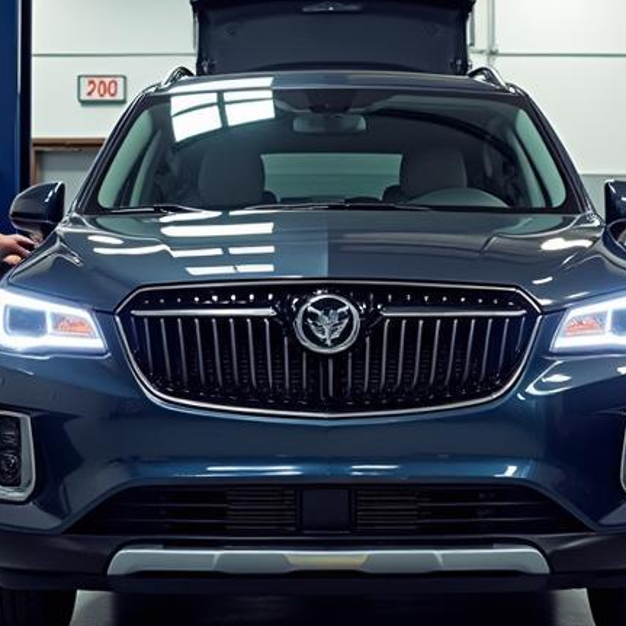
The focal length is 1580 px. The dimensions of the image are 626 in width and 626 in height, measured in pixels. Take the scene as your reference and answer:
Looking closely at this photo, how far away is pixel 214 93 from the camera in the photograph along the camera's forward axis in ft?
16.1

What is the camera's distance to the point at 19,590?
4028 mm

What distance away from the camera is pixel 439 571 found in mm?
3550

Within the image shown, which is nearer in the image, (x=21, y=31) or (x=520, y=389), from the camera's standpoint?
(x=520, y=389)

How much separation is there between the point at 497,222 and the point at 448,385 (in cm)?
73

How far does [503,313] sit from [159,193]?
4.61 ft

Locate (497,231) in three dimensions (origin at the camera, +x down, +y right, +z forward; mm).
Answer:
(-209, 474, 4037)

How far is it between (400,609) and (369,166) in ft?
4.40

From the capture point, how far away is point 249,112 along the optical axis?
4.82 m

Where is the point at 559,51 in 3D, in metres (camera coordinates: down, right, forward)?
(-2.64, 2.50, 15.80)

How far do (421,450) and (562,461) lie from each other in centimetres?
32

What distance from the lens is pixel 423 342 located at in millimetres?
3633

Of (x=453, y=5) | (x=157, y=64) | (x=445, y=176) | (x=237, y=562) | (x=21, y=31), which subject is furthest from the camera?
(x=157, y=64)

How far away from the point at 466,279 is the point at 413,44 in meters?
3.57

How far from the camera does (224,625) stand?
456 centimetres

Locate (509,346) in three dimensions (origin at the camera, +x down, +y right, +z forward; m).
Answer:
(0.08, 0.45, 3.64)

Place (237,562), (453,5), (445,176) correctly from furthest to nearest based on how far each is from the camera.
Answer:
(453,5)
(445,176)
(237,562)

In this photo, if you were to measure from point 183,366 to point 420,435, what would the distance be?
1.85 feet

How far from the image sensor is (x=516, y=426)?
140 inches

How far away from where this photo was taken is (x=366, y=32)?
22.9 ft

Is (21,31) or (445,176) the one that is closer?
(445,176)

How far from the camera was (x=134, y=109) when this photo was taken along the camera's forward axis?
4.95m
